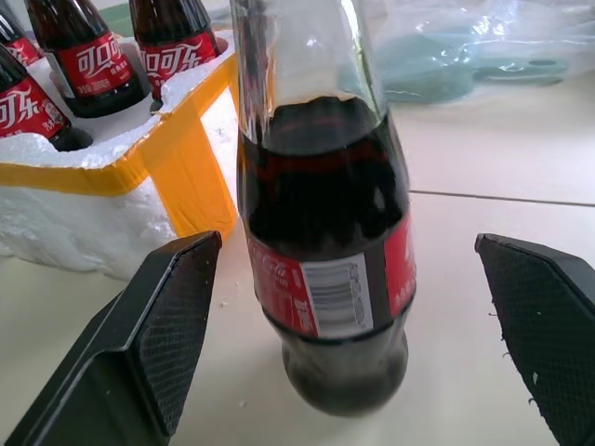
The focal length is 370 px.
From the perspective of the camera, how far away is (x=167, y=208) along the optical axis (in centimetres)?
18.4

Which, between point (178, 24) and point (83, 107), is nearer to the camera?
point (178, 24)

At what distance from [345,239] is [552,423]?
55mm

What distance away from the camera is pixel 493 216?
0.234 meters

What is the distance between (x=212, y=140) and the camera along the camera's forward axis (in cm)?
21.2

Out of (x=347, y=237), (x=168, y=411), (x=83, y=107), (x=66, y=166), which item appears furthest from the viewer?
(x=83, y=107)

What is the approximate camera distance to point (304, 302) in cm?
10.6

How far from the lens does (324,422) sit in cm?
15.9

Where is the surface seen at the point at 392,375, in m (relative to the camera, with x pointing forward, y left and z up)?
(0.159, -0.042, -0.067)

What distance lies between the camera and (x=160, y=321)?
64 mm

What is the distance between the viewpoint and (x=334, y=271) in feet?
0.320

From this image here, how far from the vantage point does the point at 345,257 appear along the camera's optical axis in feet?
0.314

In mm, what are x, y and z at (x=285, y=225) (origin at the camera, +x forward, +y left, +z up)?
(95, 3, -1)

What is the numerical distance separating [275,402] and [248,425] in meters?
0.015

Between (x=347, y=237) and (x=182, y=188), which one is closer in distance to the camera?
(x=347, y=237)

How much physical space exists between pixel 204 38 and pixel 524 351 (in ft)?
0.750

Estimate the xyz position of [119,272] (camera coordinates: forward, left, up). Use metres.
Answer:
(0.227, 0.110, -0.031)

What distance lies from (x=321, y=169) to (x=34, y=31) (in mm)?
263

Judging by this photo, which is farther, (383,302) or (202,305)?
(383,302)

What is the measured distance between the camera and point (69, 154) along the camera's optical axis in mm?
164

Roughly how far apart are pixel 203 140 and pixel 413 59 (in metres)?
0.230

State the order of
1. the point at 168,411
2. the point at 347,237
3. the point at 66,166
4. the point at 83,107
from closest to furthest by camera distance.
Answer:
the point at 168,411 → the point at 347,237 → the point at 66,166 → the point at 83,107

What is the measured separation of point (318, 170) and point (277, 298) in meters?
0.043
